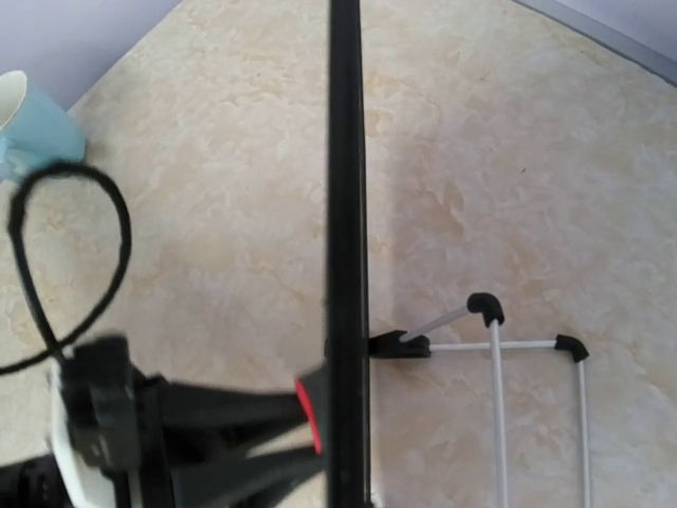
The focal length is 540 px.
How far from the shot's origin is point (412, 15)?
1.660ft

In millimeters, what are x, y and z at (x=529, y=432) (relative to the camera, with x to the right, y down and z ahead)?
(132, 120, 342)

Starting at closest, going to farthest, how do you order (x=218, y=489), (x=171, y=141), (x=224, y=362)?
1. (x=218, y=489)
2. (x=224, y=362)
3. (x=171, y=141)

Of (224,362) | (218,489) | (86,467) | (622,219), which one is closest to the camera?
(86,467)

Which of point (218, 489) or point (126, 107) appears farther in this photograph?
point (126, 107)

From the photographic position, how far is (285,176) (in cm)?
47.8

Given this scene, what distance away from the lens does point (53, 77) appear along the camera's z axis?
0.626 m

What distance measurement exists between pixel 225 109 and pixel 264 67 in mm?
60

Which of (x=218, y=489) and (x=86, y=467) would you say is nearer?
(x=86, y=467)

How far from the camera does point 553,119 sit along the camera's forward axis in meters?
0.420

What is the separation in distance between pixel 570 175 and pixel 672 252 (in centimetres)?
9.7

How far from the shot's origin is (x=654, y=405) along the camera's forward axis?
0.322 m

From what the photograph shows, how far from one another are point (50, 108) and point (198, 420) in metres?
0.430

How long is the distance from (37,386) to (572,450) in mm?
469

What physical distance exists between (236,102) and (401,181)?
0.201 meters

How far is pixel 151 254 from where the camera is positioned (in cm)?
49.1

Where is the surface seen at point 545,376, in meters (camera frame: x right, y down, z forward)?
(0.146, 0.084, 0.352)

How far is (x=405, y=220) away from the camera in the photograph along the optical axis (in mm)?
427

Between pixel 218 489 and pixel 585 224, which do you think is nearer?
pixel 218 489

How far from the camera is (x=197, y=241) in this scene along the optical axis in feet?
1.577

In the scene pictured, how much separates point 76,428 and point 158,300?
0.324 meters

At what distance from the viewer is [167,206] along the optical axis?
1.662 ft

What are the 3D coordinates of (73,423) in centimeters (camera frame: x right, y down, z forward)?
(-8.2, 5.3, 15.6)
